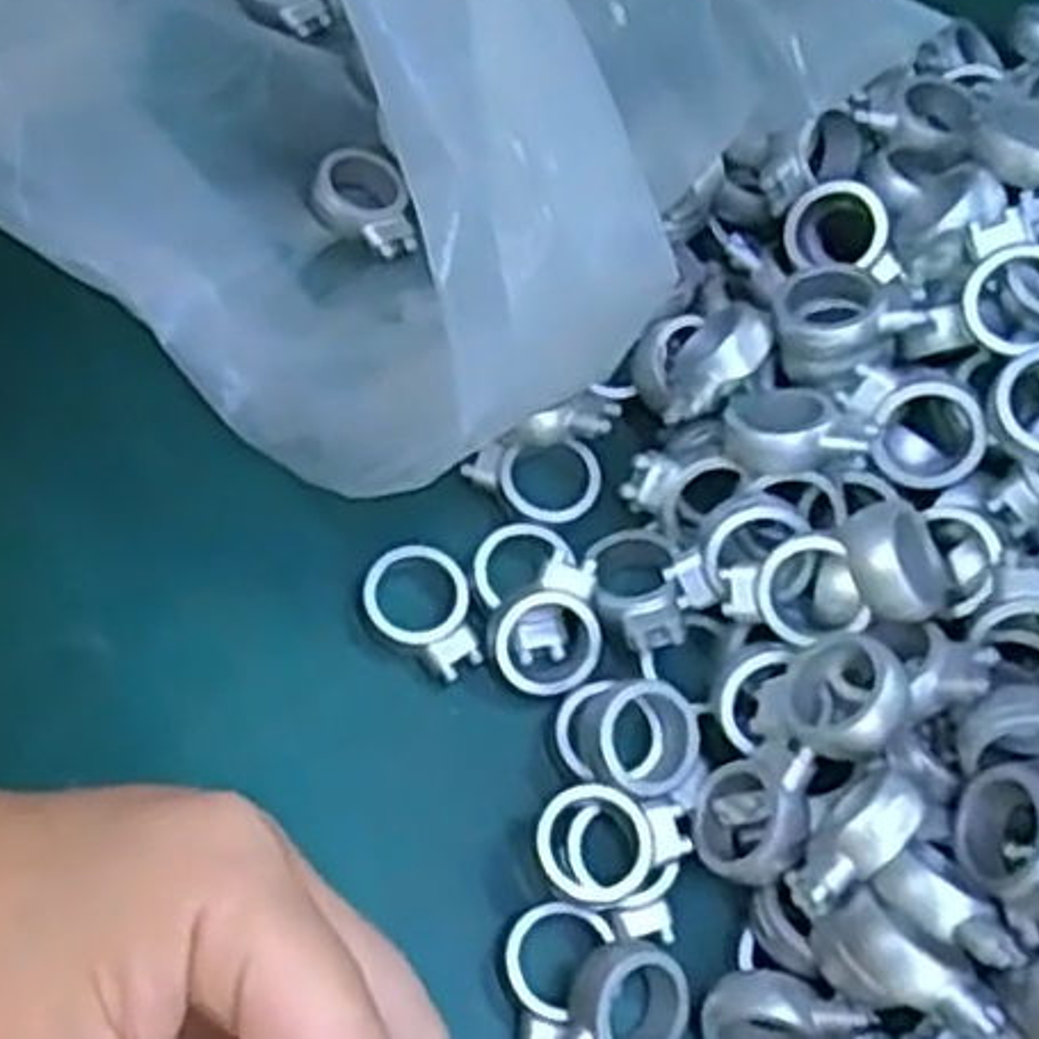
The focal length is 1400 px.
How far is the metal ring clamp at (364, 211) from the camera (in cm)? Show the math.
Edges: (380, 152), (380, 259)
Physical size ~ 2.9 cm
Size in pixels = 259 - 152 = 107 px
Depth = focal length * physical size / size in pixels = 1400 * 2.9 / 107 = 37.9 cm
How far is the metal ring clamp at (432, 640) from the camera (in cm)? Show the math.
Edges: (441, 549), (441, 680)
Physical size ~ 3.2 cm
Size in pixels = 680 - 549 = 131 px
Depth = focal length * physical size / size in pixels = 1400 * 3.2 / 131 = 34.2 cm
